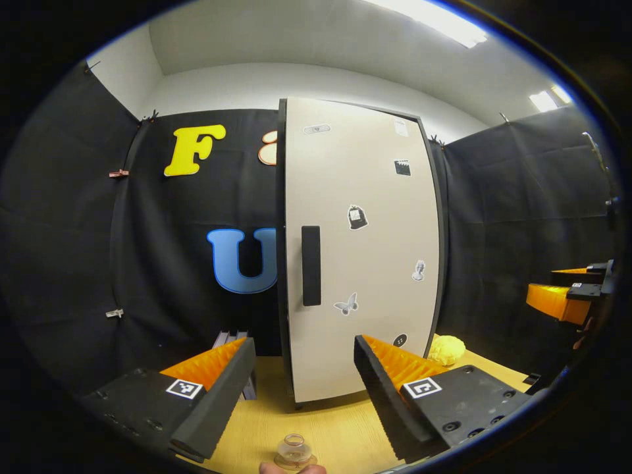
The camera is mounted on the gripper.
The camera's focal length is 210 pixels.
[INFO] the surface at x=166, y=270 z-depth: 71.4 centimetres.
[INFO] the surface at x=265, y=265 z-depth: 79.4 centimetres.
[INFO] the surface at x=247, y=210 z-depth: 80.7 centimetres.
